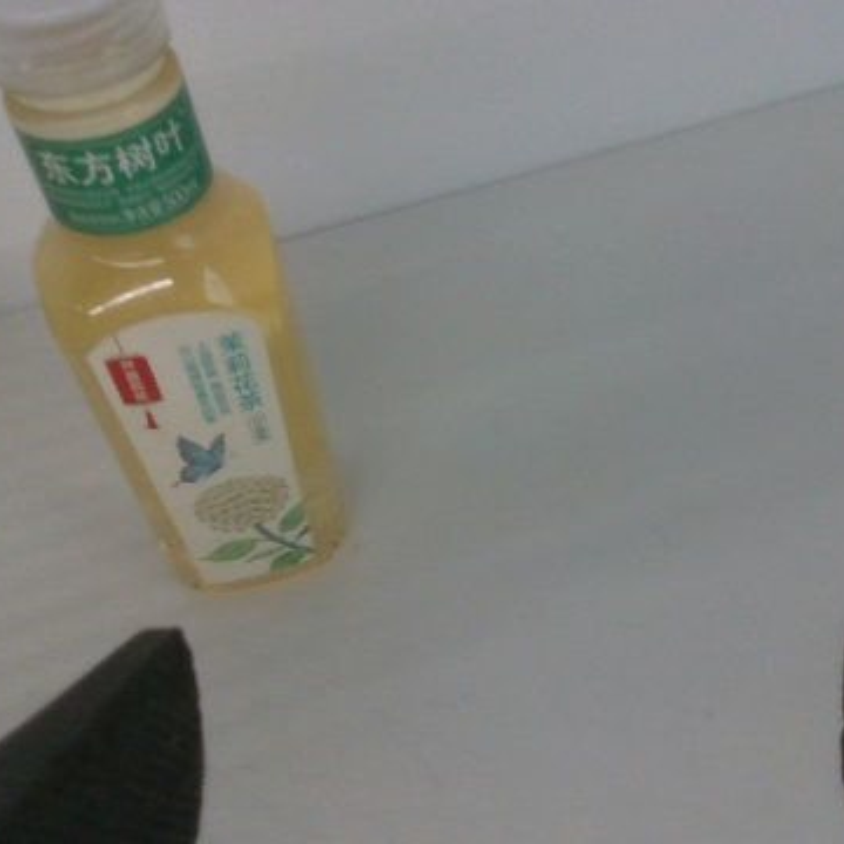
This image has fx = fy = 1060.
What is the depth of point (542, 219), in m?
0.479
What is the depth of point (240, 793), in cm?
31.3
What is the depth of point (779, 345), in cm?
41.8
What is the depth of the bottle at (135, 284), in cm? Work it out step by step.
True size ≈ 5.8 cm
Endpoints: (45, 310), (276, 246)
Size in pixels = √((276 − 45)² + (310 − 246)²) = 240 px
Depth = focal length × true size ÷ size in pixels = 1060 × 5.8 ÷ 240 = 25.6 cm
